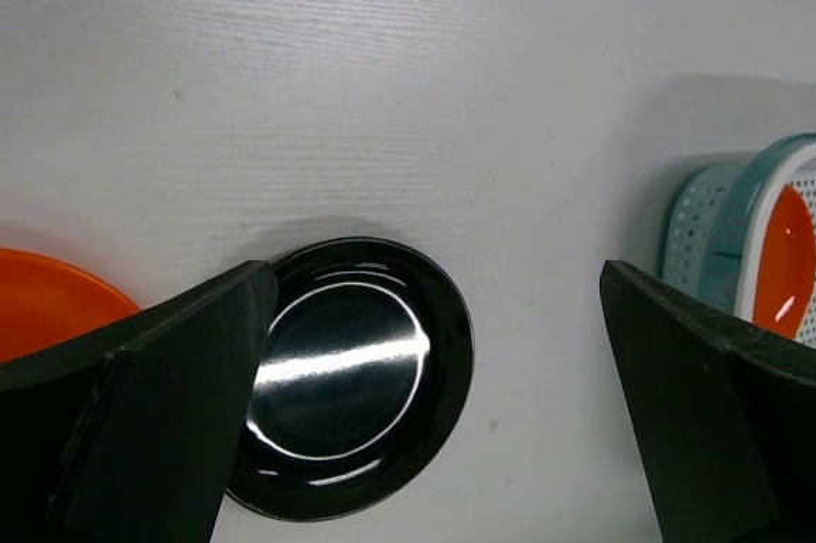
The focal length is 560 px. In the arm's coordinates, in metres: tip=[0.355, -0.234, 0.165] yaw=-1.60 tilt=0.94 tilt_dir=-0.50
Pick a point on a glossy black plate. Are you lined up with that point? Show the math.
Glossy black plate: pixel (362, 381)
Where the gripper would land if lowered vertically: (289, 223)
Gap right in the picture ~ 0.035 m
Gap up in the picture ~ -0.087 m
Picture right, in the arm's axes = (cos(yaw), sin(yaw)) = (cos(-1.60), sin(-1.60)) = (-0.029, -1.000)
Picture up, in the arm's axes = (-sin(yaw), cos(yaw)) = (1.000, -0.029)
Move = gap right * picture right + gap up * picture up = 0.035 * (-0.029, -1.000) + (-0.087) * (1.000, -0.029) = (-0.088, -0.032) m
New position = tip + move = (0.355, -0.234) + (-0.088, -0.032) = (0.267, -0.266) m
Length of the move = sqrt((-0.088)**2 + (-0.032)**2) = 0.094 m
Lined up (within 0.02 m)? 0.094 >= 0.02, so no
